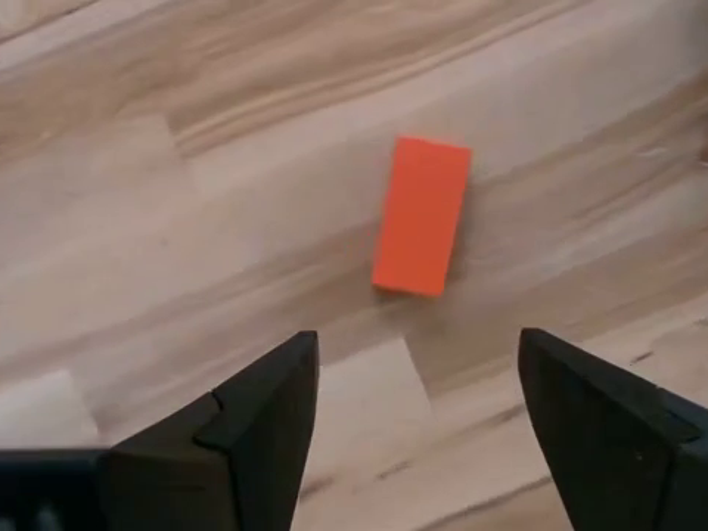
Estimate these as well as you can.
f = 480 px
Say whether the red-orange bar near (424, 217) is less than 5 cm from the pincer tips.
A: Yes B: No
B
